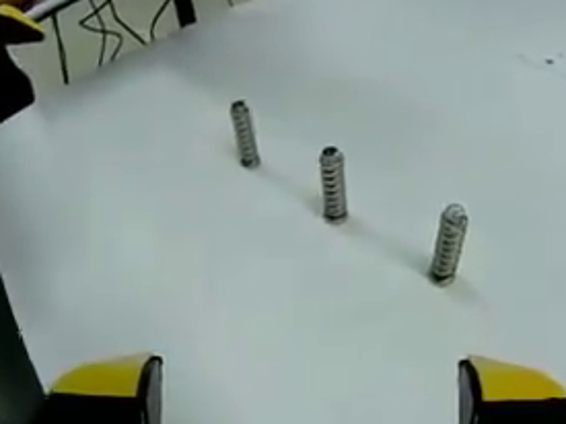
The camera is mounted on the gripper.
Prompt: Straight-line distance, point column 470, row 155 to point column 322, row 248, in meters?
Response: 0.152 meters

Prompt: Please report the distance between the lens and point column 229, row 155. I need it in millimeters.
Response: 376 millimeters

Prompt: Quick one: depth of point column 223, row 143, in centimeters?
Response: 38.9 centimeters

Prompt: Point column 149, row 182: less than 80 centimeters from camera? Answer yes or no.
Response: yes

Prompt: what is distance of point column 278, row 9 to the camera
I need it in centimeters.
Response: 63.5 centimeters

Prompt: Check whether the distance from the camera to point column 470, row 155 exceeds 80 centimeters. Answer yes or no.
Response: no

